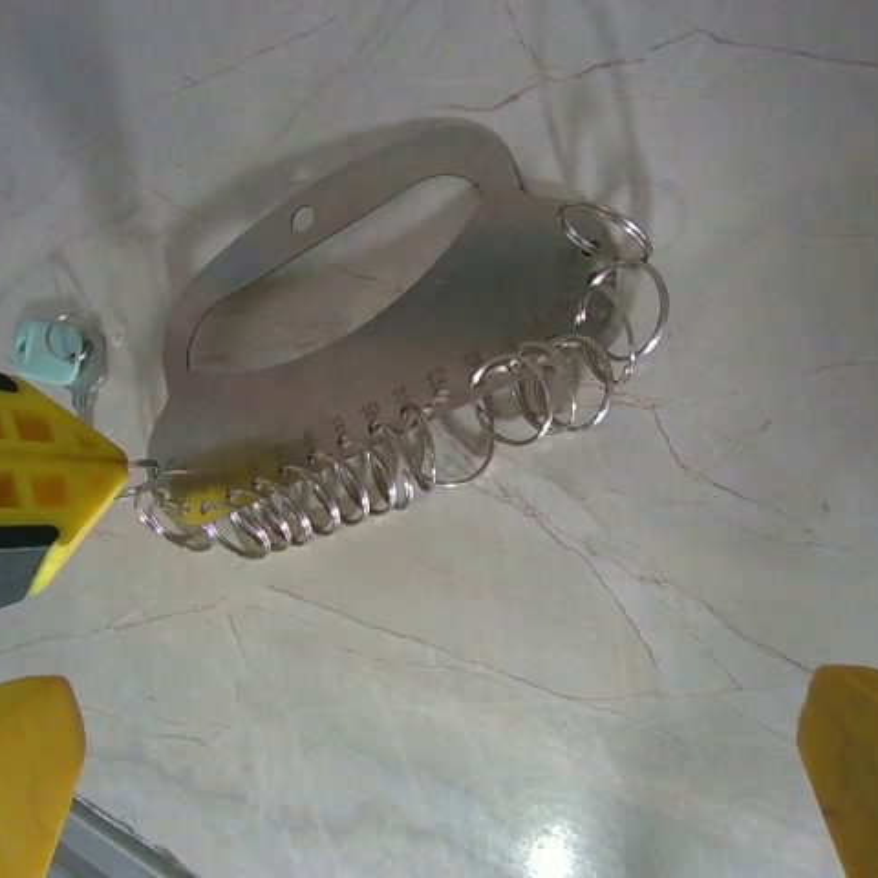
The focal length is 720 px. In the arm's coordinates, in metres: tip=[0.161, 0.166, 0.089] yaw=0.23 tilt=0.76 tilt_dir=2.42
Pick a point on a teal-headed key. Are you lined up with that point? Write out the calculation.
Teal-headed key: pixel (46, 346)
Spot straight below the gripper: (610, 638)
Error right in the picture ≈ -0.210 m
Error up in the picture ≈ 0.096 m
Picture right, in the arm's axes = (cos(yaw), sin(yaw)) = (cos(0.23), sin(0.23)) = (0.974, 0.228)
Picture up, in the arm's axes = (-sin(yaw), cos(yaw)) = (-0.228, 0.974)
Move = error right · picture right + error up · picture up = -0.210 · (0.974, 0.228) + 0.096 · (-0.228, 0.974) = (-0.226, 0.046) m
Target = tip + move = (0.161, 0.166) + (-0.226, 0.046) = (-0.065, 0.212) m
Distance to move = √((-0.226)² + 0.046²) = 0.231 m
Lined up (within 0.02 m)? 0.231 ≥ 0.02, so no
